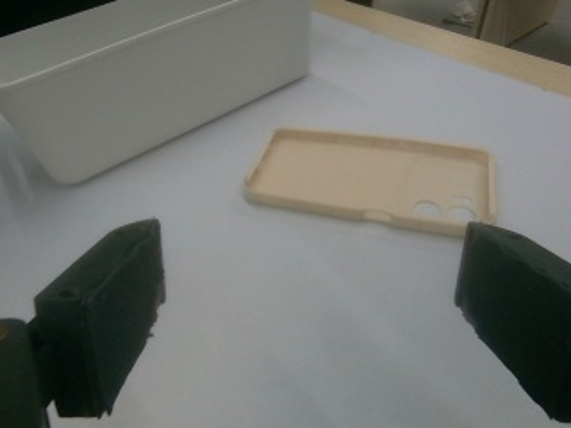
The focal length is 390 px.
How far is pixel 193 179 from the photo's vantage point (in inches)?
12.03

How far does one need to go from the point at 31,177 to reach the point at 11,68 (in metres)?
0.092

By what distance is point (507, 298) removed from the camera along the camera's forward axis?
0.081 meters

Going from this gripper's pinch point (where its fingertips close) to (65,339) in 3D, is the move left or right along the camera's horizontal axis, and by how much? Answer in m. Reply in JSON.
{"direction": "left", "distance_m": 0.043}

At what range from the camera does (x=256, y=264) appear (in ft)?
0.800

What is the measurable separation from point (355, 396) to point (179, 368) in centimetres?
9.1

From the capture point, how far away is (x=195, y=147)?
0.334 metres

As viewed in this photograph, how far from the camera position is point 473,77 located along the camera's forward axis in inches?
14.55

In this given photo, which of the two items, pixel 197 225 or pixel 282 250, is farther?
pixel 197 225

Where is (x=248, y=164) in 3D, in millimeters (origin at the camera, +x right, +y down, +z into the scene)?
(-30, -39, 311)

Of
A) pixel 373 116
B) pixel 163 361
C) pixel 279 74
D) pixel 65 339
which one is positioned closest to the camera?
pixel 65 339

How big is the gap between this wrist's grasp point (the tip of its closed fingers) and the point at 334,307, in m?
0.118

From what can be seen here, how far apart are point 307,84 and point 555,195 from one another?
0.766ft

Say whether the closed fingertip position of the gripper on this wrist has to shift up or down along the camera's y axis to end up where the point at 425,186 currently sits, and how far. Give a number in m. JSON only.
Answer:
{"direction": "up", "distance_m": 0.026}

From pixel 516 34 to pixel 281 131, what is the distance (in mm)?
1925

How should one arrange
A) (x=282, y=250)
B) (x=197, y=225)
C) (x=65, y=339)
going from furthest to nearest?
(x=197, y=225)
(x=282, y=250)
(x=65, y=339)

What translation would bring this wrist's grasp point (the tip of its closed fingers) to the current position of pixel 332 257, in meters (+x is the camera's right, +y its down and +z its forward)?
(0.024, 0.021, 0.130)

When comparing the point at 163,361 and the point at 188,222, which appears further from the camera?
the point at 188,222

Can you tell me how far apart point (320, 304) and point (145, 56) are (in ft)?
0.712

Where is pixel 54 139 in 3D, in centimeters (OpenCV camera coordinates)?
(-17.0, -5.5, 27.9)

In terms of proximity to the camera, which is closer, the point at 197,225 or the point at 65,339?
the point at 65,339

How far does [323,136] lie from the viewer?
0.319 meters

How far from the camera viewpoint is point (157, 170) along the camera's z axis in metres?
0.318

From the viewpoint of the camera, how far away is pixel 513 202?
0.853ft

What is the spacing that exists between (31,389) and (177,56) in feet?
0.957

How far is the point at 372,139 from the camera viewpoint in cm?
30.8

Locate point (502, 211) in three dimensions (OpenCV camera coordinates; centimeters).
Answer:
(14.1, -0.2, 25.5)
